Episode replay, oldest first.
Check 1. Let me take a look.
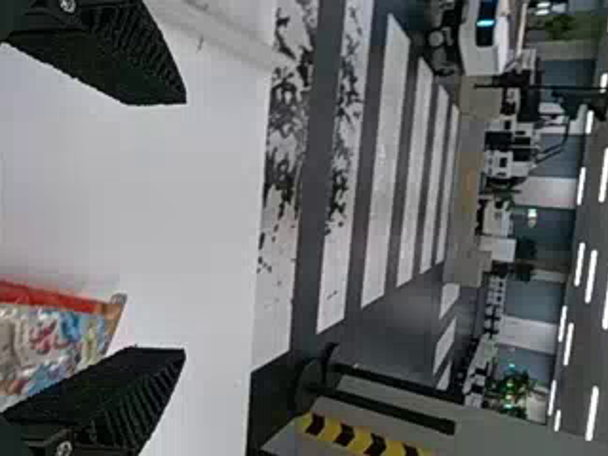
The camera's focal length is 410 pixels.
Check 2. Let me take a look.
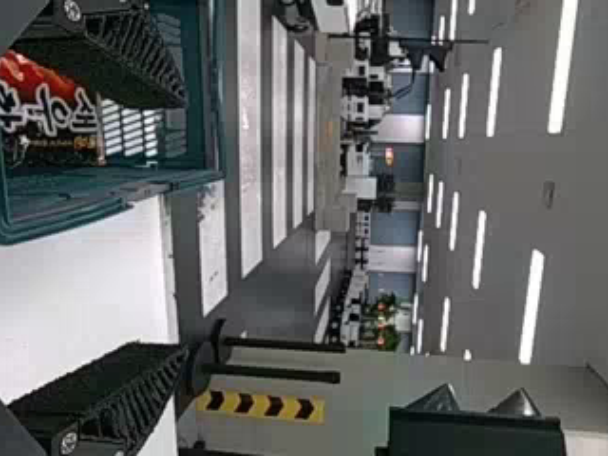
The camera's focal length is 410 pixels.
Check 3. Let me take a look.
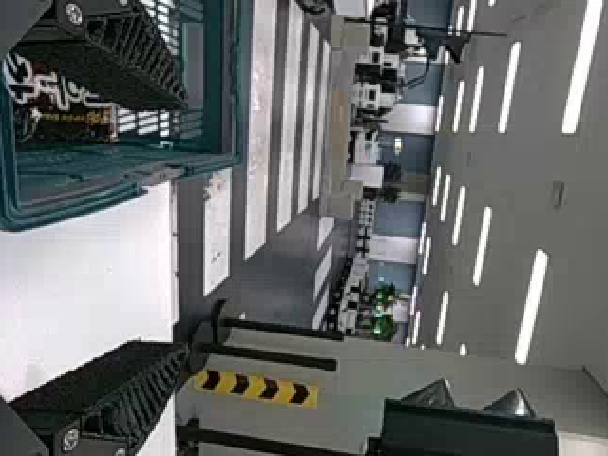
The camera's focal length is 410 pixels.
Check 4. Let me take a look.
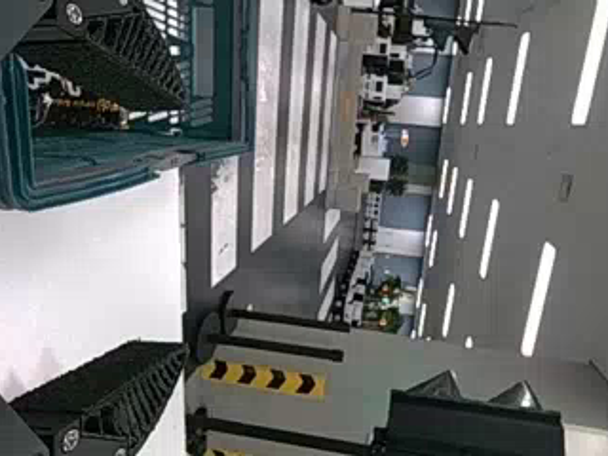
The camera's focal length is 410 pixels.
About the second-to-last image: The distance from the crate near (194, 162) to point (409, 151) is 1331 centimeters.
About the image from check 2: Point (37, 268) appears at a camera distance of 44 centimeters.
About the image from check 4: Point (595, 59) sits 331 centimeters from the camera.
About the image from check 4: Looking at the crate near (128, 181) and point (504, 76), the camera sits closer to the crate near (128, 181).
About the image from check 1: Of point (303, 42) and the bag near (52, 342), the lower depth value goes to the bag near (52, 342).
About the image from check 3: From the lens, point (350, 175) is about 1049 centimeters away.
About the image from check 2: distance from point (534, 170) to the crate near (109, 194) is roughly 467 centimeters
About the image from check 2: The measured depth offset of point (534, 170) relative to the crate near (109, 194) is 384 centimeters.
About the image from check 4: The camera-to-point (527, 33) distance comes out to 543 centimeters.
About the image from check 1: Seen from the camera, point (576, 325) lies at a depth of 952 centimeters.
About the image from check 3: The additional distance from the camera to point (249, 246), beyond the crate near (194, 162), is 306 centimeters.
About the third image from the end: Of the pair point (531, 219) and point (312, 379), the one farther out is point (531, 219).
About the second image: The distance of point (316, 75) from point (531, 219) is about 372 centimeters.
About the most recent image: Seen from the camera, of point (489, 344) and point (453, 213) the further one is point (453, 213).
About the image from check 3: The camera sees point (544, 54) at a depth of 446 centimeters.
